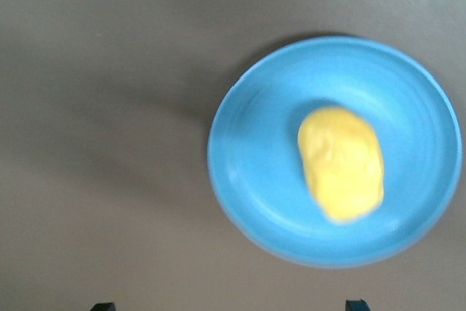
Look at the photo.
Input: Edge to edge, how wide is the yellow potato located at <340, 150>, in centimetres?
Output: 6
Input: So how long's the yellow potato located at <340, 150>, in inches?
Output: 3
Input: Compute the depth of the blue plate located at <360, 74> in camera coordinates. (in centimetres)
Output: 29
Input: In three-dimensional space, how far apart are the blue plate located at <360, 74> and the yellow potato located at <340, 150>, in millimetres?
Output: 63
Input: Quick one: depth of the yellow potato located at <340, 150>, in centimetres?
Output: 28
